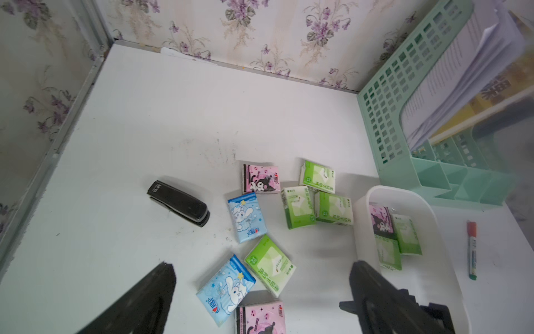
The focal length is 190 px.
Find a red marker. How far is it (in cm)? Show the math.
Position in the image: (471, 225)
Edges: (471, 221), (471, 279)
Apparent span = 279 - 221 = 58 px
True span ~ 13.7 cm
Depth = focal length * true span / apparent span = 190 * 13.7 / 58 = 44.9 cm
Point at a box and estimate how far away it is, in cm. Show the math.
Position in the image: (266, 260)
Edges: (259, 277), (284, 254)
Apparent span = sqrt((284 - 259)**2 + (277 - 254)**2) = 34 px
True span ~ 5.3 cm
Depth = focal length * true span / apparent span = 190 * 5.3 / 34 = 29.6 cm
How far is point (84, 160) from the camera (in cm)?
33.3
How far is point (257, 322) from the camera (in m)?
0.274
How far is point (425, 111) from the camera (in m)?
0.379
